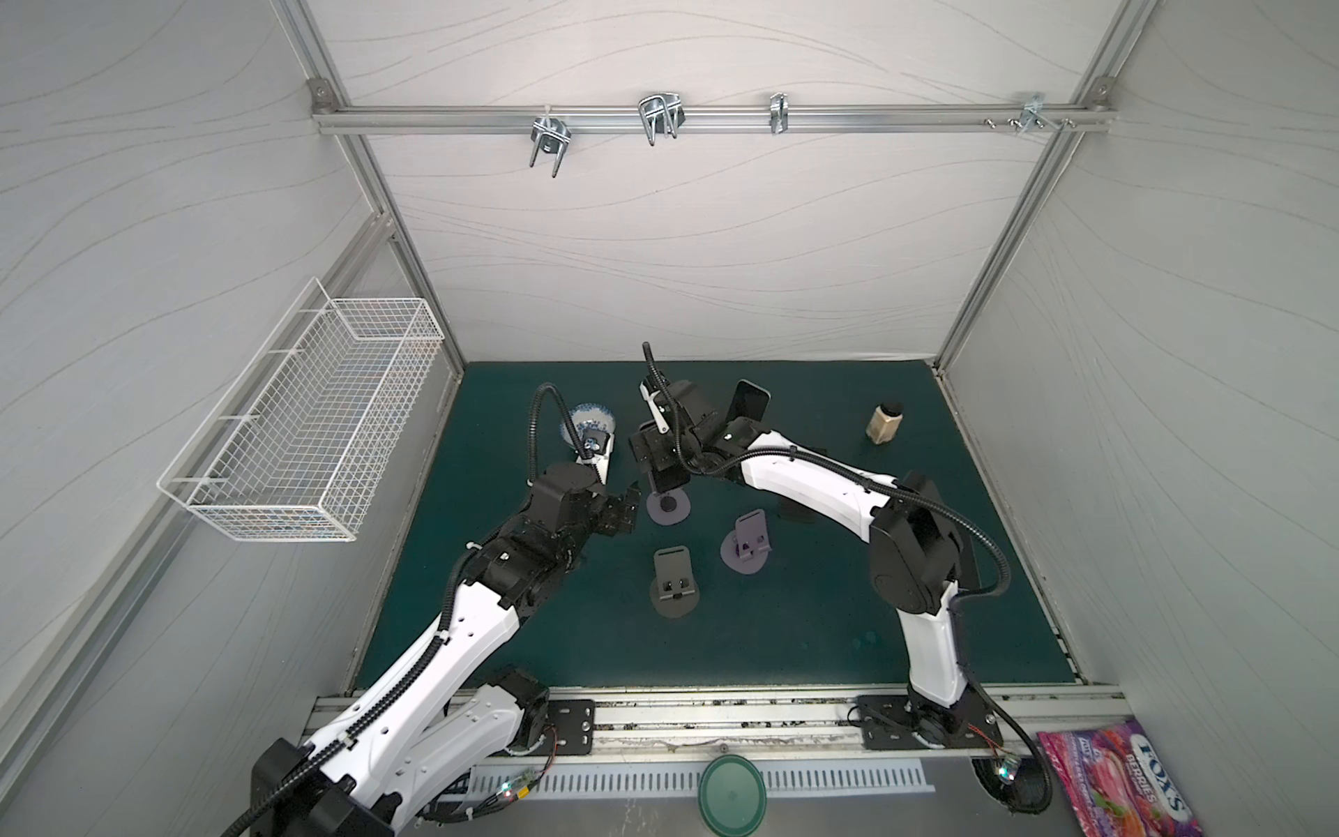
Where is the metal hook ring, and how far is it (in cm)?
(777, 120), 79.8 cm
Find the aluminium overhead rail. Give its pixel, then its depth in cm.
(693, 118), 80.2 cm
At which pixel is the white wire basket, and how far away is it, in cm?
(299, 446), 69.4 cm
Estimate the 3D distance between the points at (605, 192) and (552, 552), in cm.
66.9
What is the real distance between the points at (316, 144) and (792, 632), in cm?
109.1
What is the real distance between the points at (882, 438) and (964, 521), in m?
0.627
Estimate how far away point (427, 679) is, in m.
0.448
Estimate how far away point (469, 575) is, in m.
0.524
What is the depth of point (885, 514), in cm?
51.6
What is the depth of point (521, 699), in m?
0.637
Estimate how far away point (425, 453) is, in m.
1.123
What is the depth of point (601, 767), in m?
0.724
